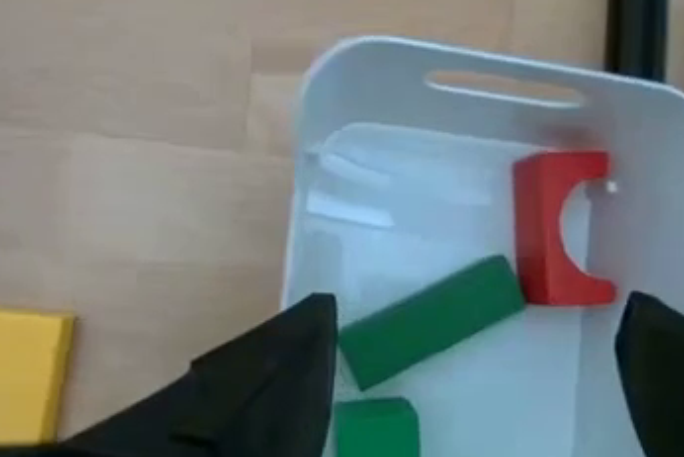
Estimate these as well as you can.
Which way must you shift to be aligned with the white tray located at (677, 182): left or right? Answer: I'd say right.
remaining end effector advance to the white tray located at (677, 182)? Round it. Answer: The white tray located at (677, 182) is 5 inches ahead.
